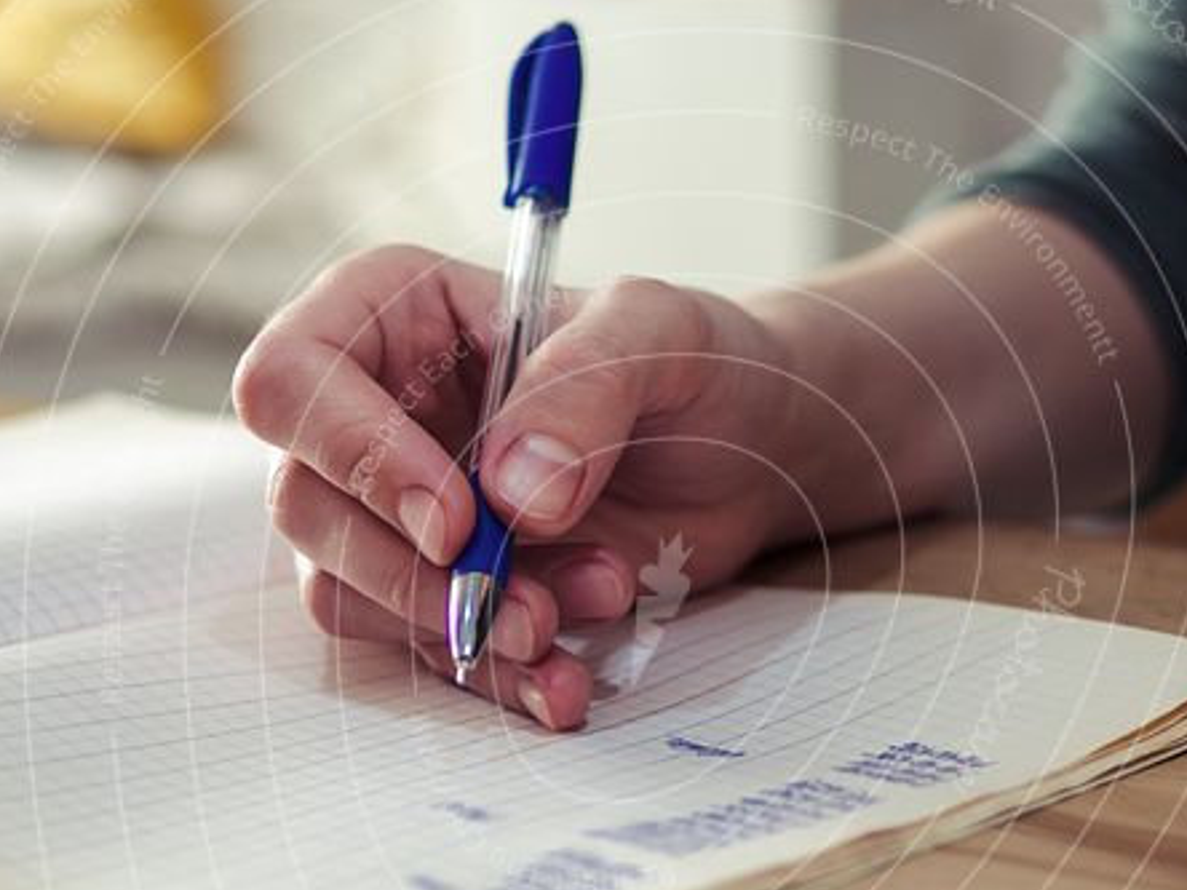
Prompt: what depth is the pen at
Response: 49.1 centimeters

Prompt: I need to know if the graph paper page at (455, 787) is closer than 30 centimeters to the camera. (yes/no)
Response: no

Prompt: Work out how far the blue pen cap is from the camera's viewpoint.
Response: 48.6 centimeters

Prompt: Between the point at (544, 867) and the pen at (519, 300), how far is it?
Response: 12.3 centimeters

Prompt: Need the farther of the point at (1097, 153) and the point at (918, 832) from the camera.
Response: the point at (1097, 153)

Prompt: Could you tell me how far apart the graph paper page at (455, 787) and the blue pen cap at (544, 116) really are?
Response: 12.0 centimeters

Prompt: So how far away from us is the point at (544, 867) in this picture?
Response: 40.4 centimeters

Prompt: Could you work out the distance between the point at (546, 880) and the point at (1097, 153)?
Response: 27.9 centimeters

